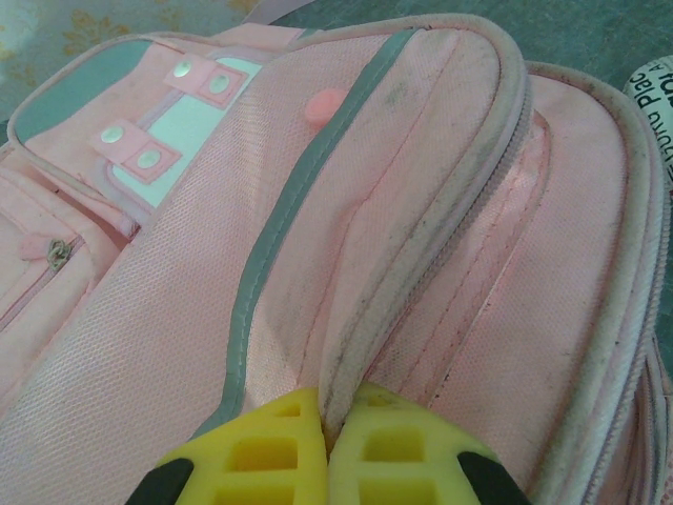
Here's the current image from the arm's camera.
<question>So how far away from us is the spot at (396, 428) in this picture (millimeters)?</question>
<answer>around 71 millimeters</answer>
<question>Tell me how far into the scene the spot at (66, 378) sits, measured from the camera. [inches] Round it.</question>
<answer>around 5 inches</answer>
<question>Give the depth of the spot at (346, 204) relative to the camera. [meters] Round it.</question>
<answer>around 0.12 meters</answer>
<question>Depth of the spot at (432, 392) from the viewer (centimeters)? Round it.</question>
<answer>around 10 centimeters</answer>
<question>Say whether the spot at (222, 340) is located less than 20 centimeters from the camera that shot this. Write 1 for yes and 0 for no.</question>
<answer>1</answer>
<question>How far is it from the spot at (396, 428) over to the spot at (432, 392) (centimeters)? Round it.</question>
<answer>around 3 centimeters</answer>
